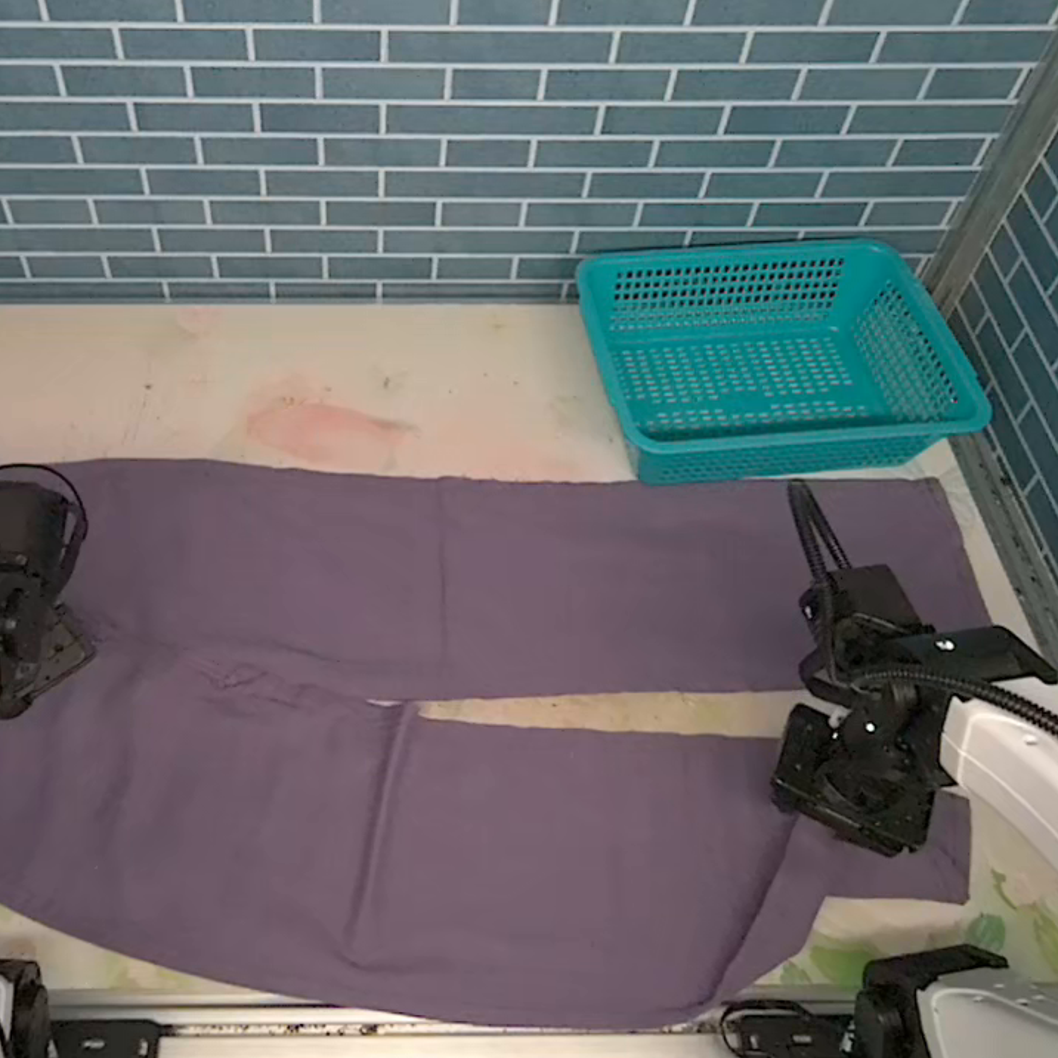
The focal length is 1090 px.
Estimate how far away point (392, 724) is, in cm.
89.9
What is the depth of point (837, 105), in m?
1.08
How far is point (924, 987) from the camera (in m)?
0.65
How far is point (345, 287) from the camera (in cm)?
126.2
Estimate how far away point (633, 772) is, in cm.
91.2
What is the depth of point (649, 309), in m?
1.19
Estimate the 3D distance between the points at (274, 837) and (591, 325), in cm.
56.4
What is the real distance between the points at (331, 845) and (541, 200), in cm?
68.0
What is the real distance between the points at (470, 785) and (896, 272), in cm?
69.7
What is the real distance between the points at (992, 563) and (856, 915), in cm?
38.0
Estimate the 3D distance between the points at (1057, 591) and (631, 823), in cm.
51.9
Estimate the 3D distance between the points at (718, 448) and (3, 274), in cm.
80.1
